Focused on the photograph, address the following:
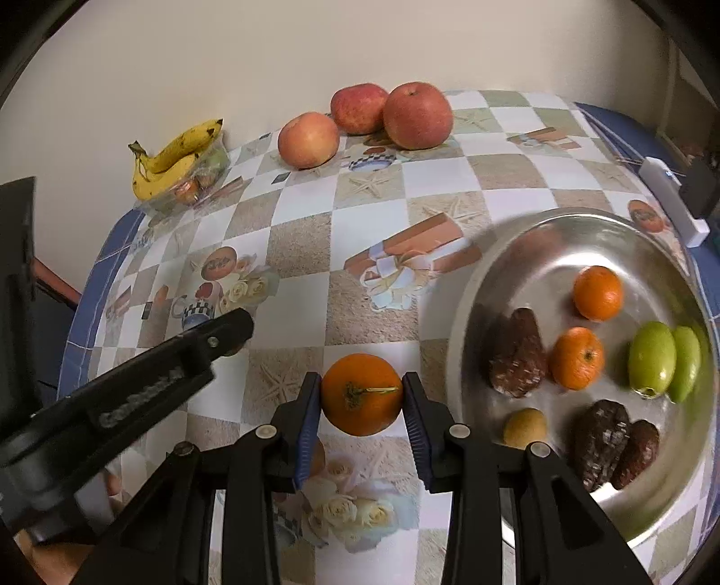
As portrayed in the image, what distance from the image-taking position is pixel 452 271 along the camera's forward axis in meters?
0.188

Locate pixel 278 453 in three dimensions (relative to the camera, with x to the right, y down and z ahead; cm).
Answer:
(-2.4, 4.3, 7.2)

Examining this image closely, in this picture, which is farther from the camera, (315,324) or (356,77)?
(356,77)

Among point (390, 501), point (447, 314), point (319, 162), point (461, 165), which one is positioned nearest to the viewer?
point (390, 501)

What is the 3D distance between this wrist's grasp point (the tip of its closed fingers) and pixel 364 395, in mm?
29

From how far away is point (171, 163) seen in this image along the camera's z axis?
330 millimetres

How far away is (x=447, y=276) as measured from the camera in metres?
0.188

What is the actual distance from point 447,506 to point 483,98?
0.452 metres

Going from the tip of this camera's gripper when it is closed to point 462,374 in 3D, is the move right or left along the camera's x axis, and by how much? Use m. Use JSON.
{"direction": "right", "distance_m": 0.052}

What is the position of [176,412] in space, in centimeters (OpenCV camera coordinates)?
(-17.2, 9.7, 20.6)

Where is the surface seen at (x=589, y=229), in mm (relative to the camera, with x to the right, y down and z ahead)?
(171, -59, 145)

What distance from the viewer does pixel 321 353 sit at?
0.631ft

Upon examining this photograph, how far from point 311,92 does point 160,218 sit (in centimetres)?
34.4

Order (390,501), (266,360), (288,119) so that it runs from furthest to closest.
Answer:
(288,119) > (266,360) > (390,501)

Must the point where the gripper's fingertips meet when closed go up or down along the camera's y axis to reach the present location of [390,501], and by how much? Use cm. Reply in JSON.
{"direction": "down", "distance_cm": 7.9}

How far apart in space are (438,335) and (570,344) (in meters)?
0.086

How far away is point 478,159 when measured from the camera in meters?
0.225

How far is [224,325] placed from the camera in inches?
5.03

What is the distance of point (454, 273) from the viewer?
187 millimetres

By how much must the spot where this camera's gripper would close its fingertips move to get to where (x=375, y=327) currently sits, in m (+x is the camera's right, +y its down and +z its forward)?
(0.010, -0.024, 0.060)

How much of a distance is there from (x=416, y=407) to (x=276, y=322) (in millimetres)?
150

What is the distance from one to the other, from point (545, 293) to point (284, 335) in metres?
0.195

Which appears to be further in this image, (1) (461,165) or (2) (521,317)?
(1) (461,165)

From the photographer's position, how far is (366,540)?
127mm

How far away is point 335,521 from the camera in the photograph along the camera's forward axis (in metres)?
0.138

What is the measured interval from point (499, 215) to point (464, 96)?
0.815 ft

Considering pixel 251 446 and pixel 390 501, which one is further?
pixel 390 501
